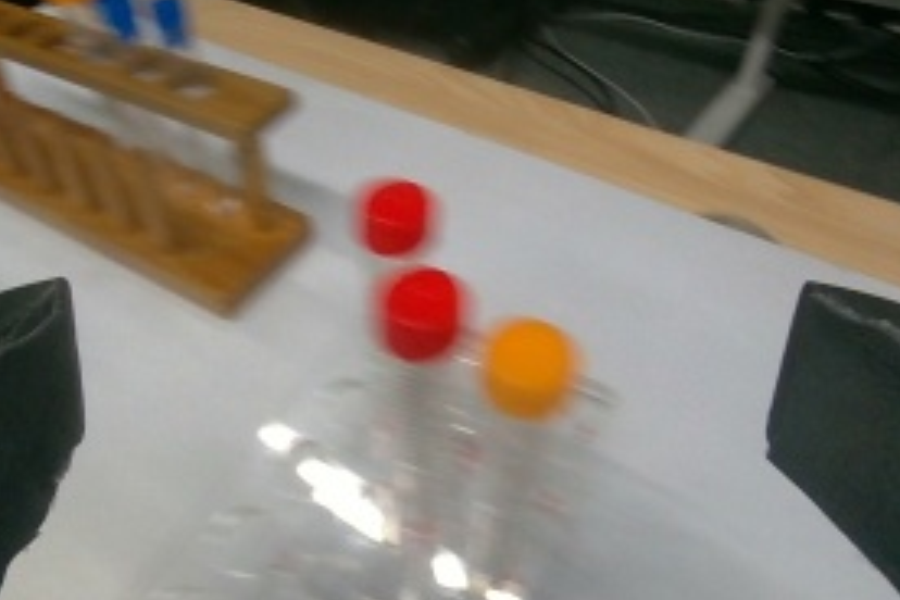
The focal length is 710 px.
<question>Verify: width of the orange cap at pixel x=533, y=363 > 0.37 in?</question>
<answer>Yes.</answer>
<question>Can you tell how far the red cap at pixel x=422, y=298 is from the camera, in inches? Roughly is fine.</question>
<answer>About 6 in.</answer>
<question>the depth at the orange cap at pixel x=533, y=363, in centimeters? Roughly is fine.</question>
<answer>About 15 cm.</answer>
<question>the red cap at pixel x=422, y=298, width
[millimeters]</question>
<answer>About 17 mm.</answer>
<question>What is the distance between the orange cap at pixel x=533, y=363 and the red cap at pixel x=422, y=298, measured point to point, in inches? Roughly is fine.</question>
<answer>About 1 in.</answer>
